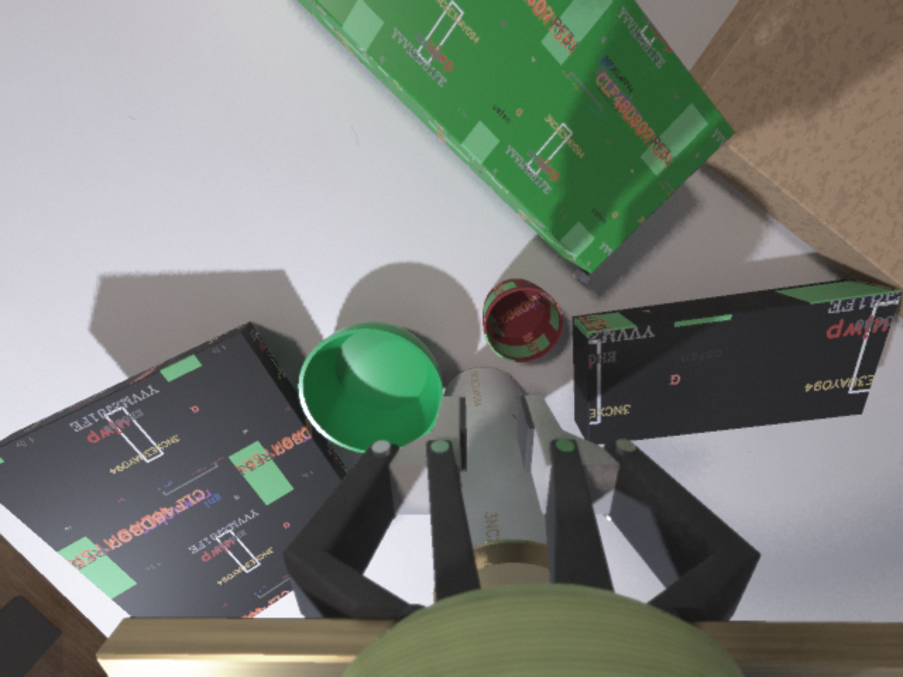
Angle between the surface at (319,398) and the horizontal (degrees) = 77
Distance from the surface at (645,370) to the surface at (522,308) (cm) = 7.7
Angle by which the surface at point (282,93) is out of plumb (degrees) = 90
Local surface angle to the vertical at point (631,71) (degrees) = 90
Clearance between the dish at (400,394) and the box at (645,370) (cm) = 8.3
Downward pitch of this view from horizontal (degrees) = 68
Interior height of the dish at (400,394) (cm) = 3.1
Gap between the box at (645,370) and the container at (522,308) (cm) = 1.5
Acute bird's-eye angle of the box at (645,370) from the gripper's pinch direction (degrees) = 7
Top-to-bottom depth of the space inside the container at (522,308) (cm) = 2.9
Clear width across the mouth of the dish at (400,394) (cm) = 7.7
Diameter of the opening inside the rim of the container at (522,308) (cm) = 4.0
